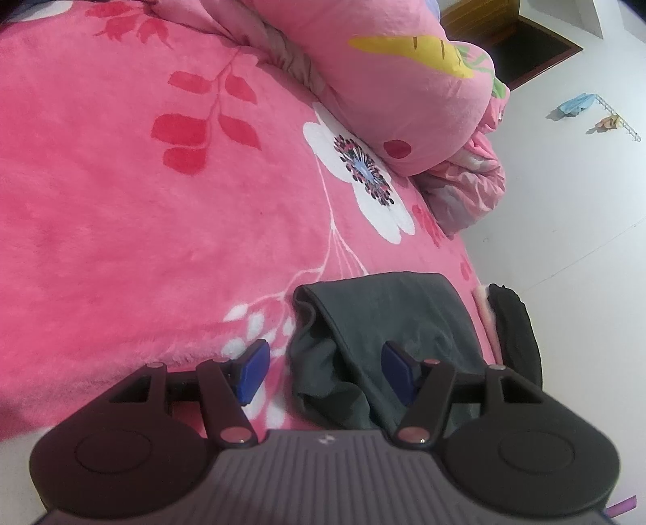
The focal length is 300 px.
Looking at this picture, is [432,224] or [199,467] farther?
[432,224]

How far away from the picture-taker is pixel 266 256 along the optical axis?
190 millimetres

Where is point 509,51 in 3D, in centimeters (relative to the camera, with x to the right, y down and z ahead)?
(141.4, -171.8, 145.9)

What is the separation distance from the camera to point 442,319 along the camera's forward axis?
31.2 cm

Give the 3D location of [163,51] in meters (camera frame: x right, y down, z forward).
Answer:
(-0.166, -0.233, 0.210)

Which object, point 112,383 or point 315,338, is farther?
point 315,338

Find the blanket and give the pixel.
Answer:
(121, 222)

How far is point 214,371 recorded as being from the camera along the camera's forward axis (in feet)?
0.292

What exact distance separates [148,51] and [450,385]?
0.348 m

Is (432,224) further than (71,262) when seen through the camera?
Yes

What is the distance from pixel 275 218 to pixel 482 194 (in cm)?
51.7

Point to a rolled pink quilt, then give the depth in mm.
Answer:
[384, 81], 348 mm

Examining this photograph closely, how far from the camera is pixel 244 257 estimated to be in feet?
0.576

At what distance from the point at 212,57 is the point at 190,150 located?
18.7 cm

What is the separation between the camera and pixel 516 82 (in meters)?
1.397

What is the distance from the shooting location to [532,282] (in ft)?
3.896

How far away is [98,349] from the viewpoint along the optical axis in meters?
0.088

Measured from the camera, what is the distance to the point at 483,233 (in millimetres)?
1425

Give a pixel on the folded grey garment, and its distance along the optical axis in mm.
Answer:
(363,319), 203 mm

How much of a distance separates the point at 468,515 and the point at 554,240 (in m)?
1.563
